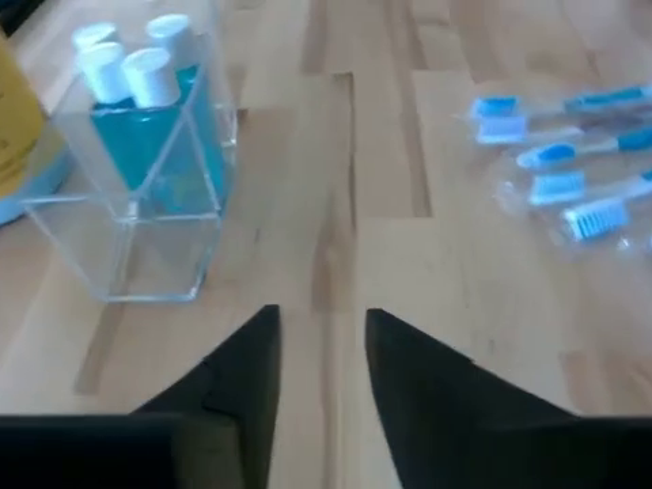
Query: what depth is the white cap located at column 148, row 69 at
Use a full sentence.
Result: The range from the camera to the white cap located at column 148, row 69 is 19.5 cm.
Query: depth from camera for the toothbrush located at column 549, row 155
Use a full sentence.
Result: From where the picture was taken, the toothbrush located at column 549, row 155 is about 25.4 cm away.
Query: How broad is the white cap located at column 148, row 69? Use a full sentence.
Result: To fit around the white cap located at column 148, row 69, the fingers should spread 2.1 cm.
